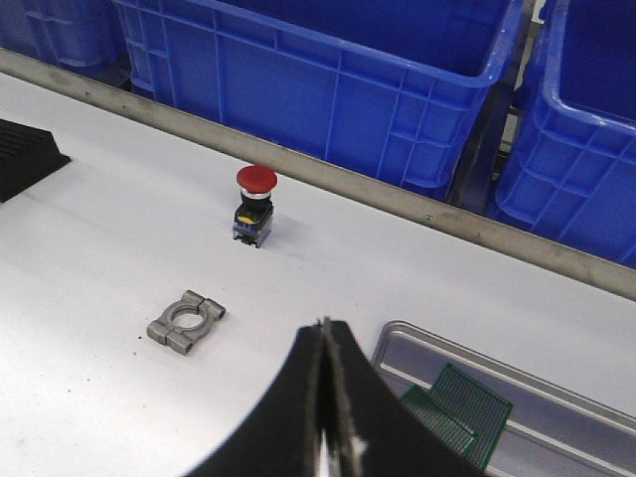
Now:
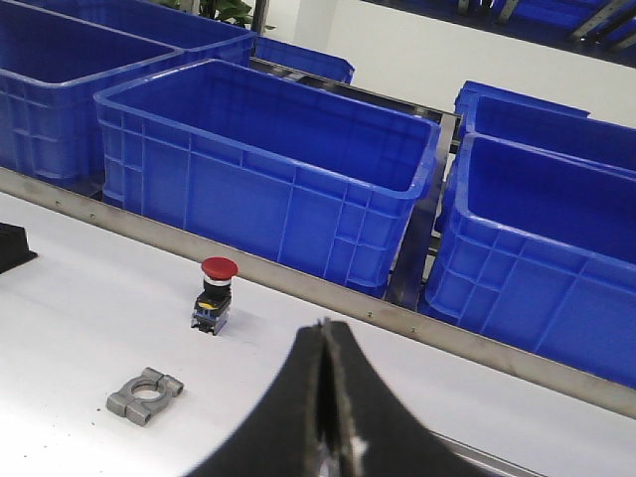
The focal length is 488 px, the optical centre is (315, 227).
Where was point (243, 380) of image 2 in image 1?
[288, 299]
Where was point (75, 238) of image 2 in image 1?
[108, 135]
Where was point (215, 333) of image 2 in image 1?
[258, 245]
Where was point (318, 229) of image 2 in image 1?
[370, 123]
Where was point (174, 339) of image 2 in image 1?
[215, 254]
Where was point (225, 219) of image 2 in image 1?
[264, 111]
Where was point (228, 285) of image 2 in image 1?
[267, 198]
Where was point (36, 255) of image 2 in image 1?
[69, 160]
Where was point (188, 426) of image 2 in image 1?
[231, 354]
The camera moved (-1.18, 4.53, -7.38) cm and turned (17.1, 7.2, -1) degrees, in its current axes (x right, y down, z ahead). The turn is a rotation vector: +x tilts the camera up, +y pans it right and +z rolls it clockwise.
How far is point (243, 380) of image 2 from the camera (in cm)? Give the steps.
Same point in image 1: (288, 299)
Lens distortion: small
Corrected for the turn = (288, 299) rotated by (-17.1, -7.2, 1) degrees = (217, 461)
Parallax in y = 461 - 380 = 81 px
Pixels from centre = 461 - 227 = 234 px
Depth = (focal length × move down - pixels from centre × move ahead) / parallax = (488 × 4.53 - 234 × (-7.38)) / 81 = (2210.64 - (-1726.92)) / 81 = 3937.56 / 81 = 48.6 cm
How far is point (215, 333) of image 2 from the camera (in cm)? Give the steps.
Same point in image 1: (258, 245)
Lens distortion: small
Corrected for the turn = (258, 245) rotated by (-17.1, -7.2, 1) degrees = (187, 398)
Parallax in y = 398 - 333 = 65 px
Pixels from centre = 398 - 227 = 171 px
Depth = (focal length × move down - pixels from centre × move ahead) / parallax = (488 × 4.53 - 171 × (-7.38)) / 65 = (2210.64 - (-1261.98)) / 65 = 3472.62 / 65 = 53.4 cm
